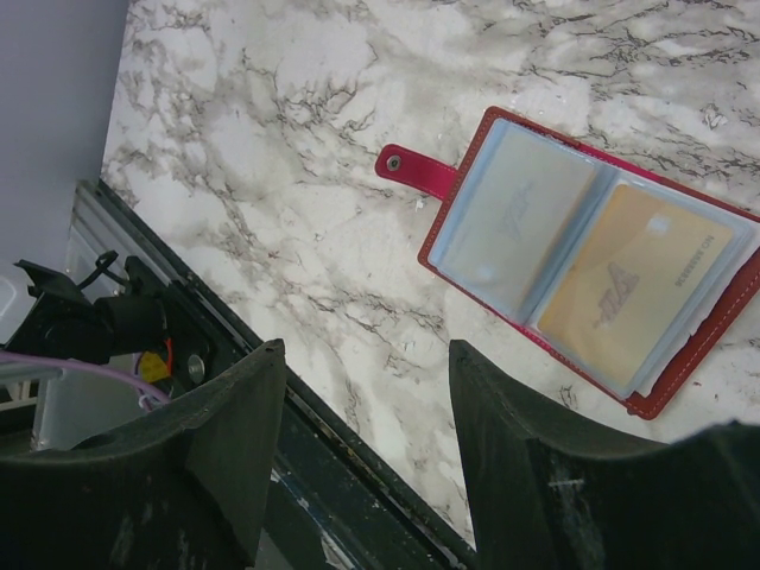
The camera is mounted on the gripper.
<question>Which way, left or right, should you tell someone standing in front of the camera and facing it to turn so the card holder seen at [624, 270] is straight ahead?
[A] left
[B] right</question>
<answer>[A]</answer>
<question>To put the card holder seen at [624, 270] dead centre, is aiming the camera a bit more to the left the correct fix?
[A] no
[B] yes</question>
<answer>[A]</answer>
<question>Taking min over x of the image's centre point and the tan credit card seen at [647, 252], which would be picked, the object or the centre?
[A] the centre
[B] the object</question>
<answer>[A]</answer>
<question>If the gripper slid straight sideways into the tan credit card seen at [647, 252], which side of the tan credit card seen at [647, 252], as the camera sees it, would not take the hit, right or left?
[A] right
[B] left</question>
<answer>[A]</answer>
